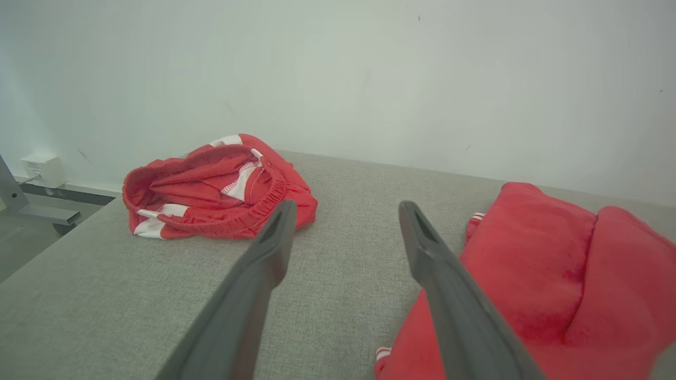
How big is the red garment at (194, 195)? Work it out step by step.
Physical size ≈ 17.2 cm
Opposite edges: (129, 209), (298, 174)
Apparent size = √((298 − 129)² + (209 − 174)²) = 173 px
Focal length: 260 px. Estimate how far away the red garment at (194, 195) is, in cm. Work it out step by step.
Depth = focal length × physical size ÷ apparent size = 260 × 17.2 ÷ 173 = 25.8 cm
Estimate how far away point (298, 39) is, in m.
0.541
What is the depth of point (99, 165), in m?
0.732
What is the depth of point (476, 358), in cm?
5.4
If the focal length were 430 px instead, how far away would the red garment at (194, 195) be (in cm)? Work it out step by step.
Depth = focal length × physical size ÷ apparent size = 430 × 17.2 ÷ 173 = 42.8 cm
